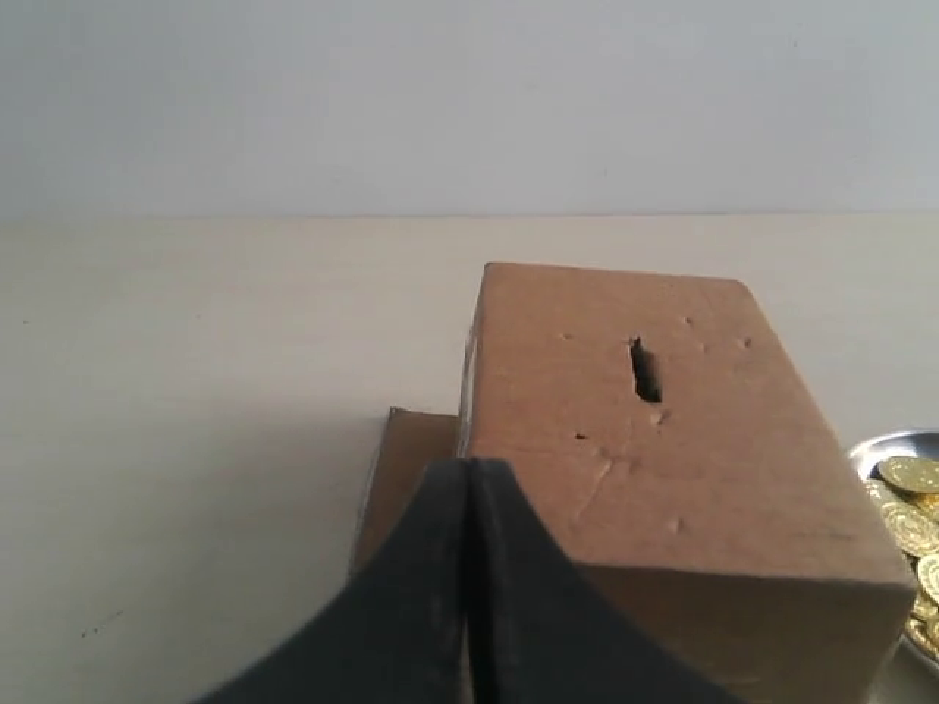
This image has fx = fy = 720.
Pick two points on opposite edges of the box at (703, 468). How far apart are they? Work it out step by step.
Real span ≈ 22.6 cm
Edge pixels: (494, 263), (888, 649)
Span in the image = √((888 − 494)² + (649 − 263)²) = 552 px
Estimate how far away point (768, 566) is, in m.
0.211
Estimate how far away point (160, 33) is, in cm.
58.4
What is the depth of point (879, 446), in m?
0.405
